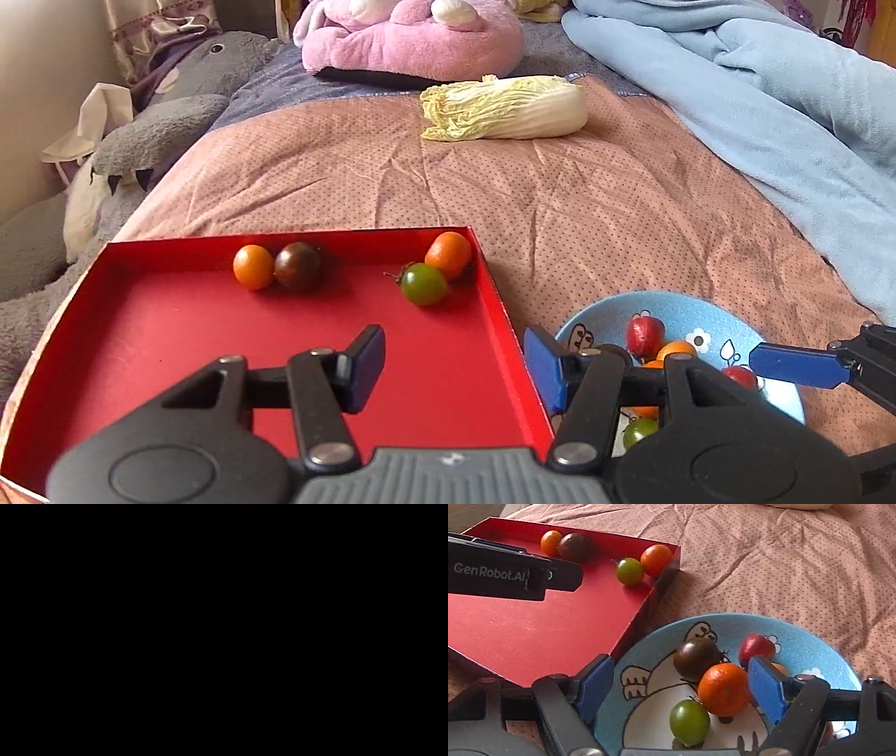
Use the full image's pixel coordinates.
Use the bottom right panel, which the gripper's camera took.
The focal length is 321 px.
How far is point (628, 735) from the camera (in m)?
0.215
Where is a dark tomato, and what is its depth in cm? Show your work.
Location: (697, 658)
Opposite edges: (678, 673), (714, 642)
Apparent span = sqrt((714 - 678)^2 + (673 - 642)^2) = 48 px
Actual span: about 3.9 cm
Distance from the camera = focal length * actual span / apparent span = 321 * 3.9 / 48 = 26.1 cm
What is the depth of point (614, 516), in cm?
49.1
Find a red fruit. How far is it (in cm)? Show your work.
Location: (756, 645)
Opposite edges: (738, 654), (774, 644)
Apparent span = sqrt((774 - 738)^2 + (654 - 644)^2) = 37 px
Actual span: about 3.1 cm
Distance from the camera = focal length * actual span / apparent span = 321 * 3.1 / 37 = 26.9 cm
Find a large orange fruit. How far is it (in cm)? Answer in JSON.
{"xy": [723, 688], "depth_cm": 21.9}
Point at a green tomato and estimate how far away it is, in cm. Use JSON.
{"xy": [689, 721], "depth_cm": 20.8}
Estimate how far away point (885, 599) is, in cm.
30.3
